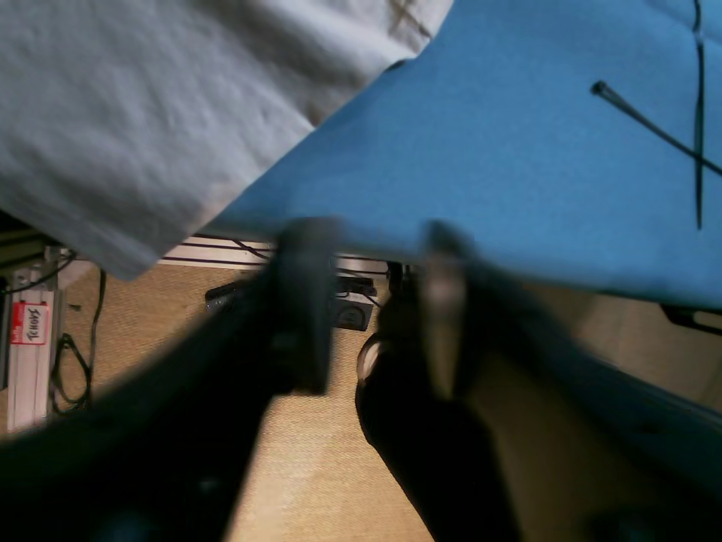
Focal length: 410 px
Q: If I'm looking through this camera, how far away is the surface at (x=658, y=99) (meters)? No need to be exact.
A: 0.24
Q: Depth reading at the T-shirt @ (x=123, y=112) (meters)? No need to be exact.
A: 0.15
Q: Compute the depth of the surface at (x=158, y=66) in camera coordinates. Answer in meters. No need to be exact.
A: 0.15
